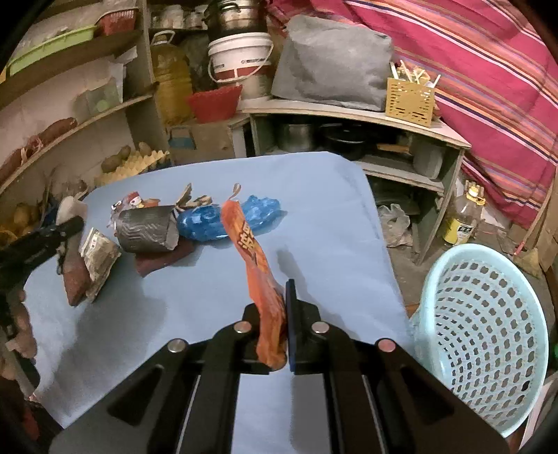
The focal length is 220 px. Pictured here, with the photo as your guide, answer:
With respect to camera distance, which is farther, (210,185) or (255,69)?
(255,69)

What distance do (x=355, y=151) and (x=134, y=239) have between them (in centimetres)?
72.5

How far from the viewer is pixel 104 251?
20.7cm

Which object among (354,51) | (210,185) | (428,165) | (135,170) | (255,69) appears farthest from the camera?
(255,69)

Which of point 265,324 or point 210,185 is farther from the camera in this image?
point 210,185

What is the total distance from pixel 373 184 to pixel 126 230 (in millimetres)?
969

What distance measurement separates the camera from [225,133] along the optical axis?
25.04 inches

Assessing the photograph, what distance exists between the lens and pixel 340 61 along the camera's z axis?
0.520 meters

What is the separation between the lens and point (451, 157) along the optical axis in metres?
0.505

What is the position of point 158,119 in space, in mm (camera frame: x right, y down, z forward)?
(-479, -433, 668)

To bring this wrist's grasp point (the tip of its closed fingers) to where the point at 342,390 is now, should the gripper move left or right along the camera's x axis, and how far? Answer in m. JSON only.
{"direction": "right", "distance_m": 0.016}

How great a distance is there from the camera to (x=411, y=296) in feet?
2.279

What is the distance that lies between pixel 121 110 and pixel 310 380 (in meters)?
1.124

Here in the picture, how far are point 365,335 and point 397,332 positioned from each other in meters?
0.031

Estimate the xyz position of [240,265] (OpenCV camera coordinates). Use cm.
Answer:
(-4.4, 4.1, 23.6)

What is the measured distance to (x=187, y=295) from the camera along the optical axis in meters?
0.209

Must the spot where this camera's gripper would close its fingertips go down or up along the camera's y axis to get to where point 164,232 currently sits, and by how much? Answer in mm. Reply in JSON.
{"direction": "up", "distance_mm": 33}

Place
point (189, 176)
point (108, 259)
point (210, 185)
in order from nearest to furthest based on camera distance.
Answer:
point (108, 259) < point (210, 185) < point (189, 176)

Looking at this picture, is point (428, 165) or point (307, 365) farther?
point (428, 165)

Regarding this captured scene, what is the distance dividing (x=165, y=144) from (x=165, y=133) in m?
0.045

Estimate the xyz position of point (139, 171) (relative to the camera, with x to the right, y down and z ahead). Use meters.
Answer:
(-0.515, -0.209, 0.644)

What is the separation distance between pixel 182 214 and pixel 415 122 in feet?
2.179

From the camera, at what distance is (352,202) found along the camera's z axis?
12.07 inches

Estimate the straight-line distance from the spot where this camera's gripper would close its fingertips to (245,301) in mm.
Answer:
88

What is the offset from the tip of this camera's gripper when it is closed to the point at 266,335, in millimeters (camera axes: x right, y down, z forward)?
(-6, 5, -52)

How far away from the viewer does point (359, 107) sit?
59.7 cm

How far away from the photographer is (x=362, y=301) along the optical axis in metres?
0.188
